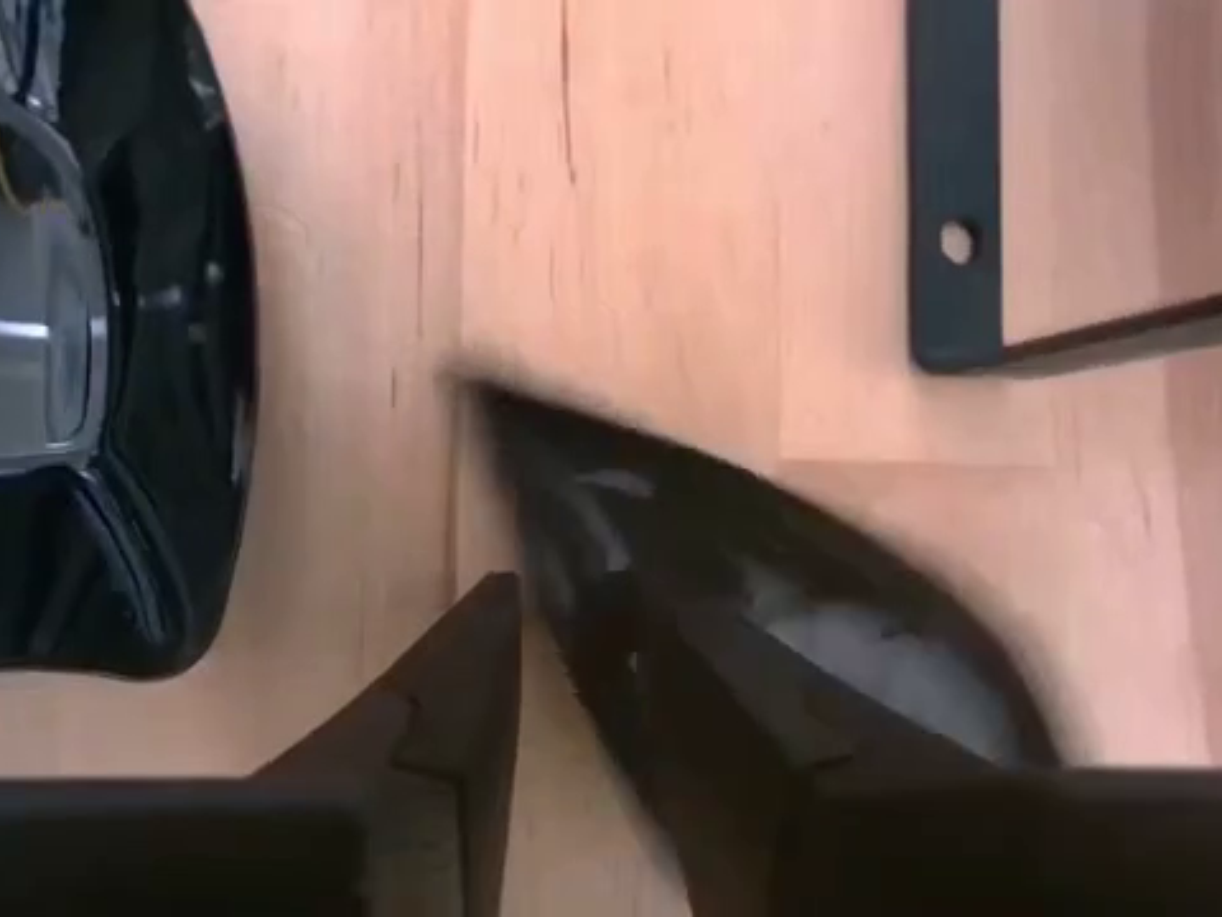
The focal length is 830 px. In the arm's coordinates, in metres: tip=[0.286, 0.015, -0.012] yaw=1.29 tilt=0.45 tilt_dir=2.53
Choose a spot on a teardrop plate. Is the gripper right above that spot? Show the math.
Teardrop plate: at (795, 599)
Going straight down, the gripper lands at: (587, 607)
Offset right in the picture ~ 0.026 m
Offset up in the picture ~ 0.001 m
Picture right, in the arm's axes = (cos(yaw), sin(yaw)) = (cos(1.29), sin(1.29)) = (0.277, 0.961)
Picture up, in the arm's axes = (-sin(yaw), cos(yaw)) = (-0.961, 0.277)
Move = offset right * picture right + offset up * picture up = 0.026 * (0.277, 0.961) + 0.001 * (-0.961, 0.277) = (0.006, 0.025) m
New position = tip + move = (0.286, 0.015) + (0.006, 0.025) = (0.292, 0.040) m
Length of the move = sqrt(0.006**2 + 0.025**2) = 0.026 m
Lined up (within 0.02 m)? 0.026 >= 0.02, so no
